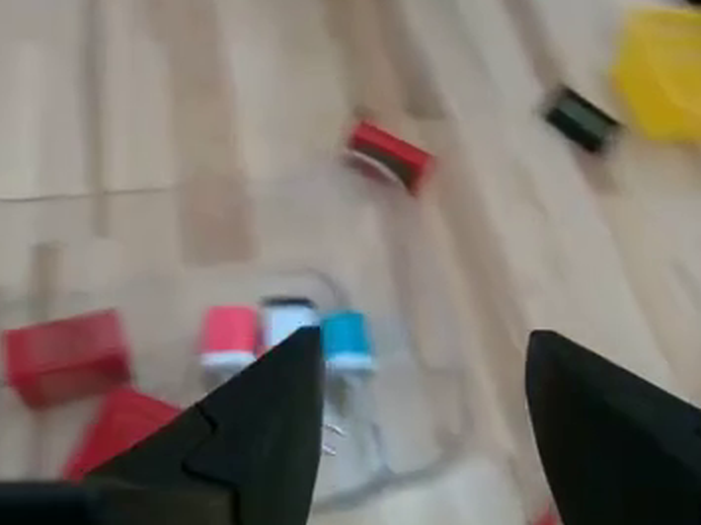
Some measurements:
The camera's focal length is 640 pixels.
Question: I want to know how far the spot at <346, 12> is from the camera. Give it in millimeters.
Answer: approx. 551 mm

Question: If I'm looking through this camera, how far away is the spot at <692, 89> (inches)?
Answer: approx. 23.0 in

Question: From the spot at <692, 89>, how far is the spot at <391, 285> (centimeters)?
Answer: approx. 37.6 cm

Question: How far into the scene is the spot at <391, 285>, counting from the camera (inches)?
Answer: approx. 16.8 in

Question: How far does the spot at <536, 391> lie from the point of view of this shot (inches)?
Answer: approx. 3.9 in

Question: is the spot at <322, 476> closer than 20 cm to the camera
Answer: no

